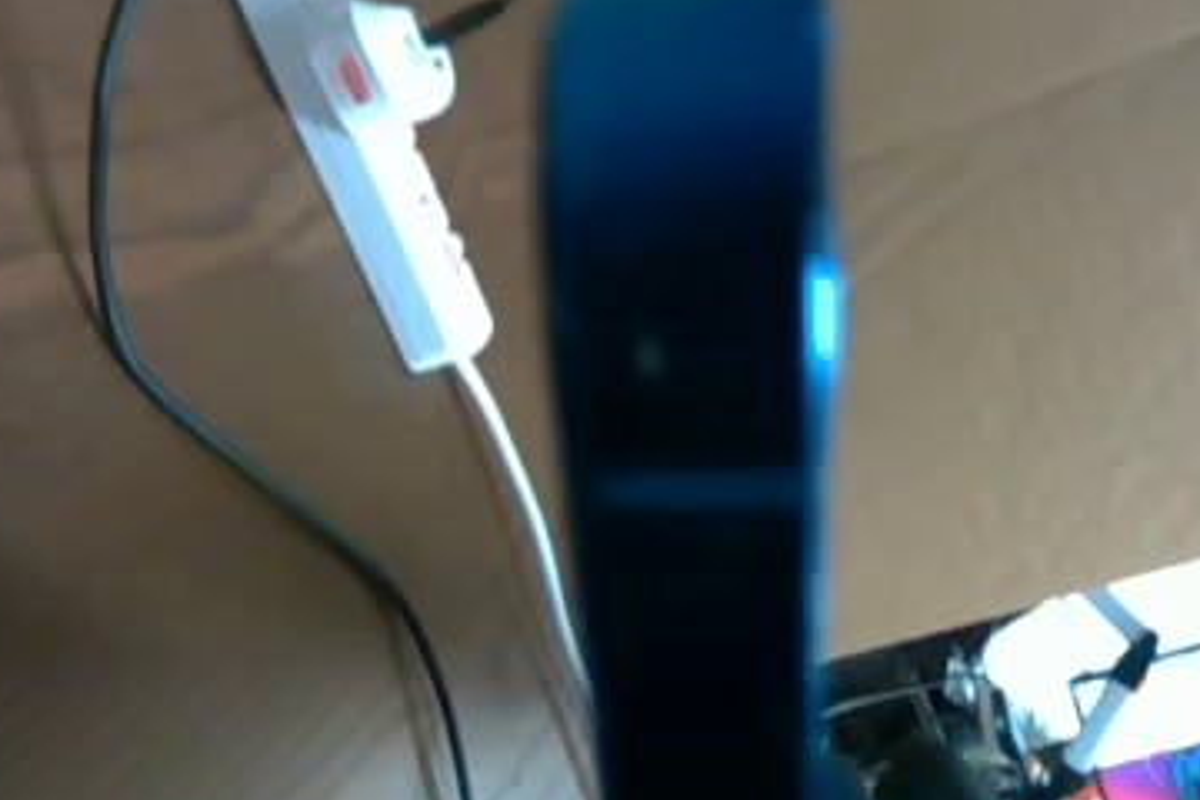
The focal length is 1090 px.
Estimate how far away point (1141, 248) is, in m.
0.849
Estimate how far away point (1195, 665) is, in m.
2.763
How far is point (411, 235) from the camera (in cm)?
47.7
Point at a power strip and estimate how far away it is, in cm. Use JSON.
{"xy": [361, 75], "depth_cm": 43.3}
